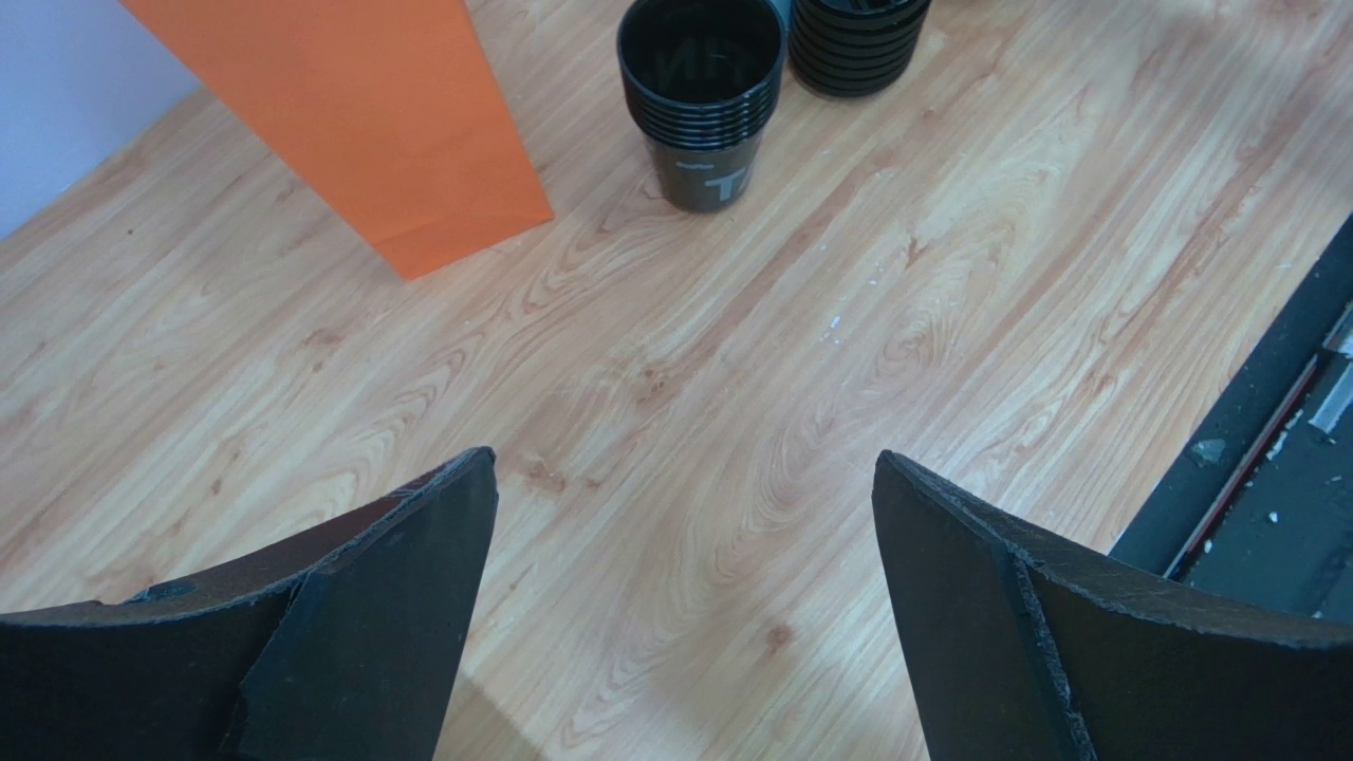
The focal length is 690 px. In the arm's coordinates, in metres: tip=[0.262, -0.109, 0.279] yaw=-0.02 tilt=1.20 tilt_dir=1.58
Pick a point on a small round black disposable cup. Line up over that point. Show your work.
Small round black disposable cup: pixel (699, 159)
Going straight down, the gripper lands at: (718, 566)
Gap right in the picture ≈ -0.008 m
Gap up in the picture ≈ 0.223 m
Picture right, in the arm's axes = (cos(yaw), sin(yaw)) = (cos(-0.02), sin(-0.02)) = (1.000, -0.020)
Picture up, in the arm's axes = (-sin(yaw), cos(yaw)) = (0.020, 1.000)
Move = gap right · picture right + gap up · picture up = -0.008 · (1.000, -0.020) + 0.223 · (0.020, 1.000) = (-0.004, 0.223) m
New position = tip + move = (0.262, -0.109) + (-0.004, 0.223) = (0.258, 0.114) m
Length of the move = √((-0.004)² + 0.223²) = 0.223 m
Lined up before the move (within 0.02 m)? 0.223 ≥ 0.02, so no
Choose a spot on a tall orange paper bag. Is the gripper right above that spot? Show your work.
Tall orange paper bag: pixel (366, 111)
Going straight down, the gripper lands at: (718, 566)
Gap right in the picture ≈ -0.166 m
Gap up in the picture ≈ 0.202 m
Picture right, in the arm's axes = (cos(yaw), sin(yaw)) = (cos(-0.02), sin(-0.02)) = (1.000, -0.020)
Picture up, in the arm's axes = (-sin(yaw), cos(yaw)) = (0.020, 1.000)
Move = gap right · picture right + gap up · picture up = -0.166 · (1.000, -0.020) + 0.202 · (0.020, 1.000) = (-0.162, 0.205) m
New position = tip + move = (0.262, -0.109) + (-0.162, 0.205) = (0.100, 0.096) m
Length of the move = √((-0.162)² + 0.205²) = 0.261 m
Lined up (within 0.02 m)? 0.261 ≥ 0.02, so no
